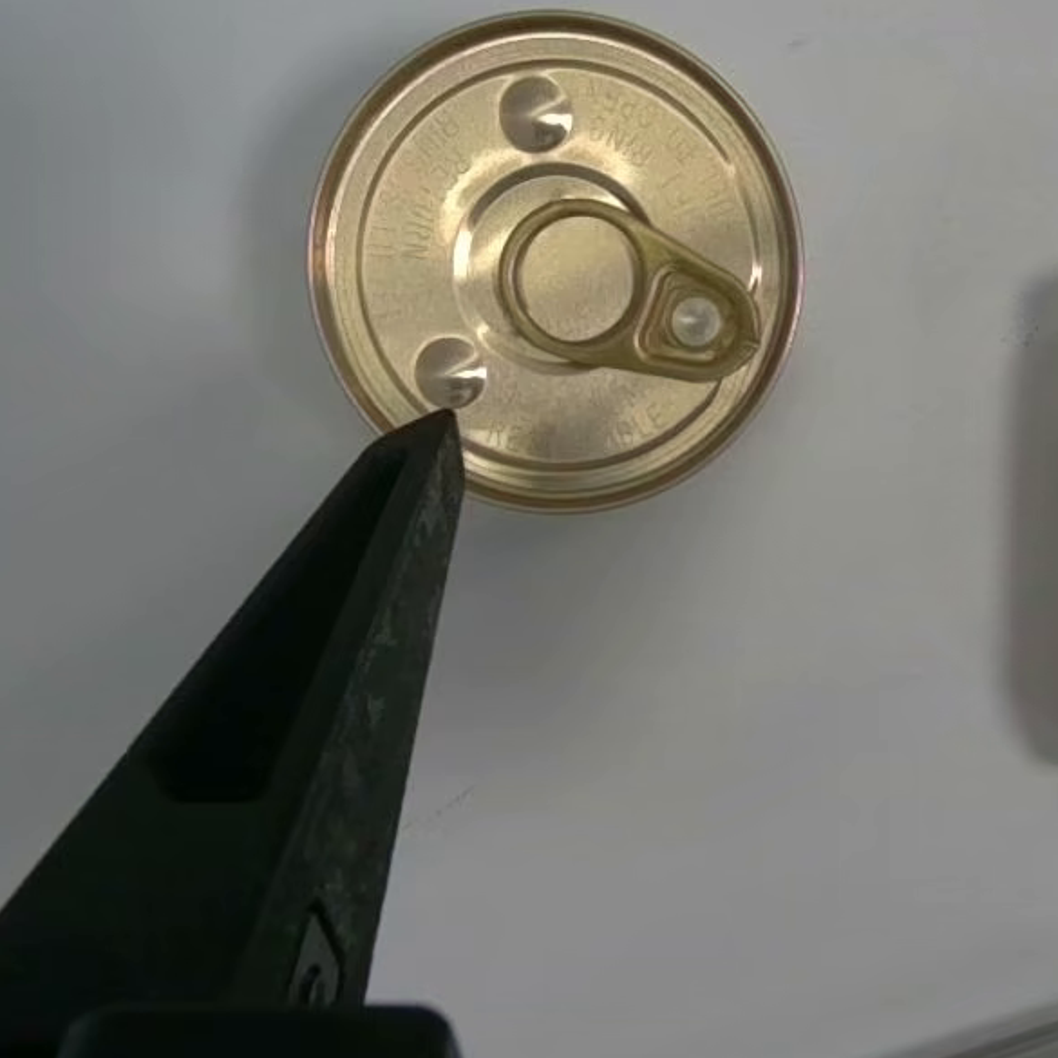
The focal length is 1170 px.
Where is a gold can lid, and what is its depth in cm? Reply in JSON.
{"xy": [556, 236], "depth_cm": 15.9}
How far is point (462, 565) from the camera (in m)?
0.202
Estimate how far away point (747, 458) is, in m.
0.198
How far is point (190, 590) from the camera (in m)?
0.203
